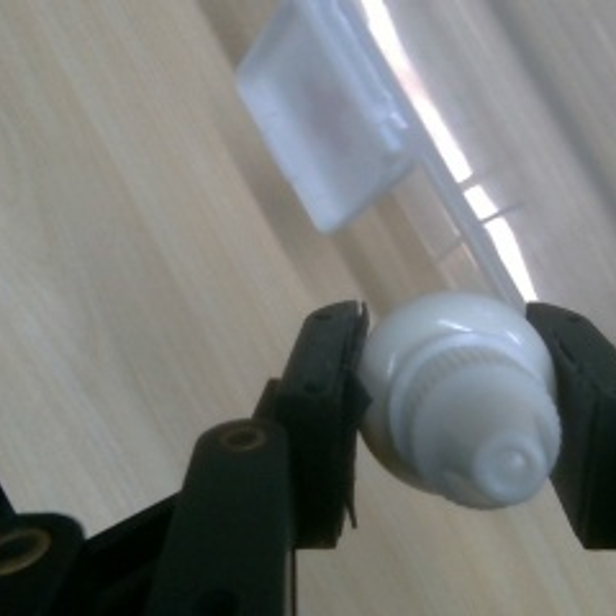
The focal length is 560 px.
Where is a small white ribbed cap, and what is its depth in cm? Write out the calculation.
Location: (463, 391)
Edges: (411, 360), (538, 487)
Apparent span = sqrt((538 - 411)^2 + (487 - 360)^2) = 180 px
Real span ≈ 2.4 cm
Distance = focal length * real span / apparent span = 560 * 2.4 / 180 = 7.5 cm
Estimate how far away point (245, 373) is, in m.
0.25
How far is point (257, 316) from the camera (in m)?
0.25
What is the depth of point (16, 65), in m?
0.25
